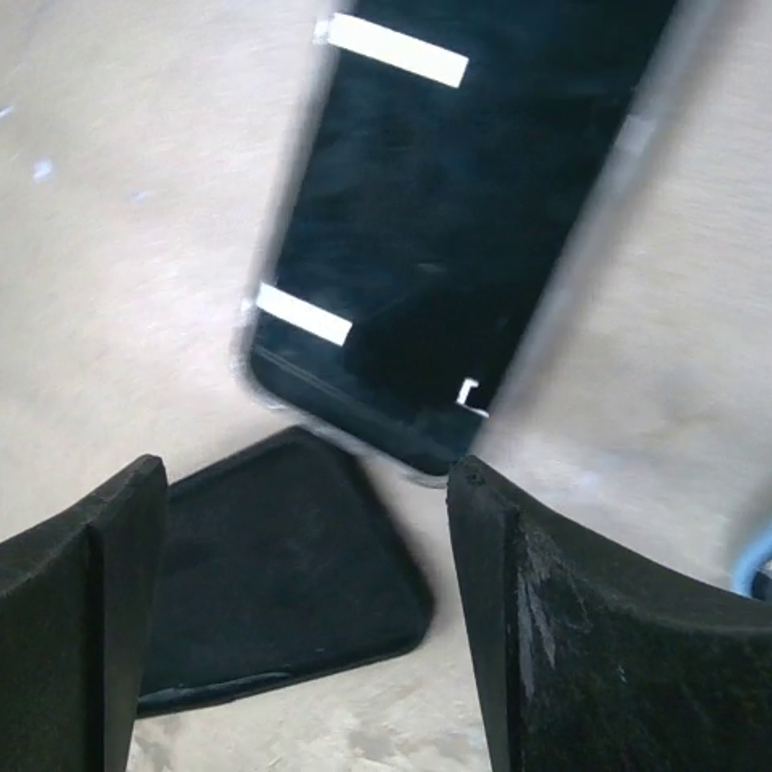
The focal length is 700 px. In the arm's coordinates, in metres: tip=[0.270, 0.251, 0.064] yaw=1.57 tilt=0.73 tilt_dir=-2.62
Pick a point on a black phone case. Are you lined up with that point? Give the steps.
Black phone case: at (295, 602)
Spot straight below the gripper: (375, 414)
Offset right in the picture ~ -0.030 m
Offset up in the picture ~ -0.070 m
Picture right, in the arm's axes = (cos(yaw), sin(yaw)) = (cos(1.57), sin(1.57)) = (0.001, 1.000)
Picture up, in the arm's axes = (-sin(yaw), cos(yaw)) = (-1.000, 0.001)
Move = offset right * picture right + offset up * picture up = -0.030 * (0.001, 1.000) + (-0.070) * (-1.000, 0.001) = (0.070, -0.030) m
Goal = tip + move = (0.270, 0.251) + (0.070, -0.030) = (0.340, 0.221) m
Length of the move = sqrt(0.070**2 + (-0.030)**2) = 0.076 m
Lined up (within 0.02 m)? 0.076 >= 0.02, so no
